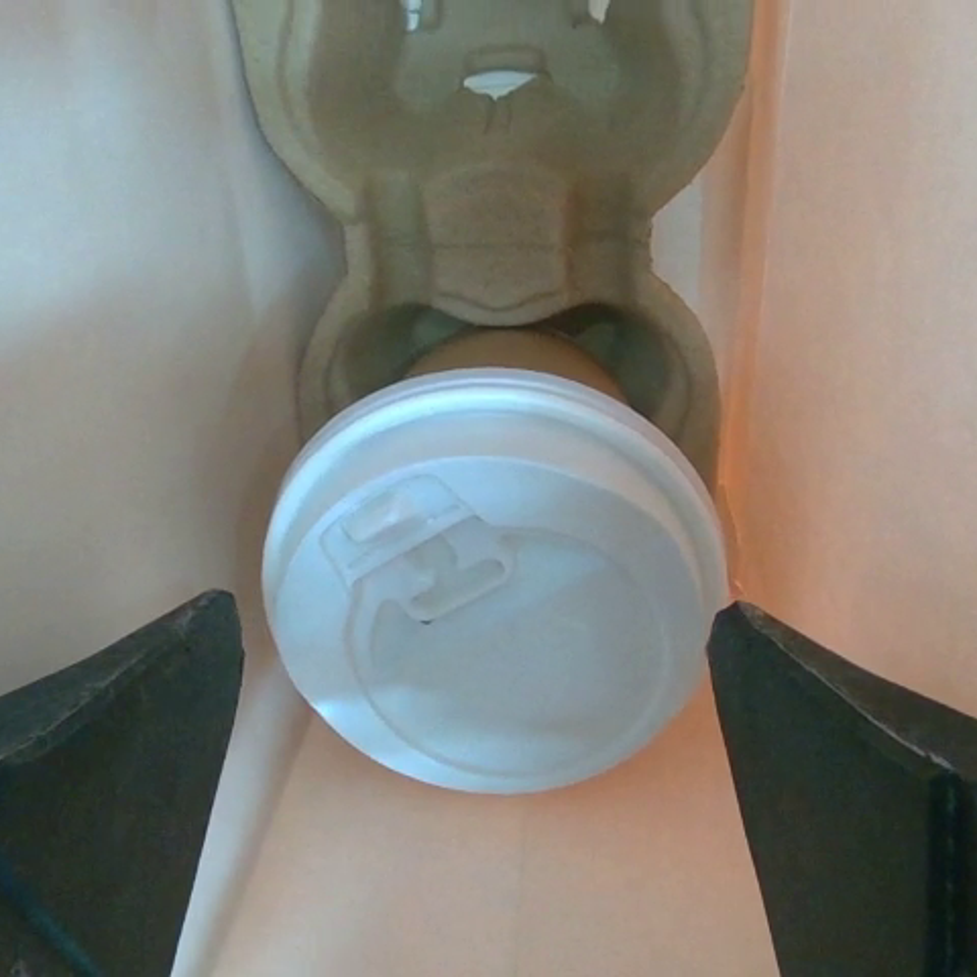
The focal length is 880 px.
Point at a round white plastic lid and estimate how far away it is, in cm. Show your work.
Position in the image: (493, 591)
Endpoints: (432, 785), (553, 377)
Apparent size = √((553 - 432)² + (785 - 377)²) = 426 px
Real size ≈ 8.2 cm
Depth = focal length · real size / apparent size = 880 · 8.2 / 426 = 16.9 cm
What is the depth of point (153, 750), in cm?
10.8
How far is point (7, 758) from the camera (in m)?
0.08
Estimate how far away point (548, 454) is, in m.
0.15
